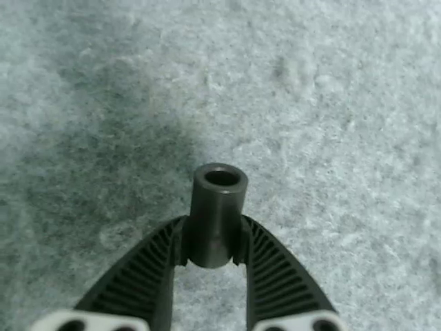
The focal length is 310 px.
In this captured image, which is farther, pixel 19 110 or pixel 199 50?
pixel 199 50

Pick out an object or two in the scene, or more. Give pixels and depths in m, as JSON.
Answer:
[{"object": "dark sleeve", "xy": [219, 208], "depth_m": 0.107}]

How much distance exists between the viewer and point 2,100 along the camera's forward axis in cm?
14.7

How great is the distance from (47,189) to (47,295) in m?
0.045

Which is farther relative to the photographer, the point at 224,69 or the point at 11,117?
the point at 224,69

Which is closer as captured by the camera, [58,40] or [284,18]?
[58,40]

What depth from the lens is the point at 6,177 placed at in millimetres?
139

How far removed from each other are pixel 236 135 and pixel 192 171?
3.1 centimetres

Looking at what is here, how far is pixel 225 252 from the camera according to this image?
0.384 feet

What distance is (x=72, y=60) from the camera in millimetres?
158

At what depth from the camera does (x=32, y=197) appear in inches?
5.49

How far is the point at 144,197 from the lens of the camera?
14.8 cm

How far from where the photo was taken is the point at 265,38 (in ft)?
0.600

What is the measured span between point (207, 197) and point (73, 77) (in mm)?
102

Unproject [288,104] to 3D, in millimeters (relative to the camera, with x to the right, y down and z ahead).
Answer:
(34, -34, 175)

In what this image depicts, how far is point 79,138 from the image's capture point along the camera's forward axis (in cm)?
14.9

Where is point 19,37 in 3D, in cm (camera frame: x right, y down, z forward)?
(-10.5, -6.4, 15.6)

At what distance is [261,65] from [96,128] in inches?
3.77
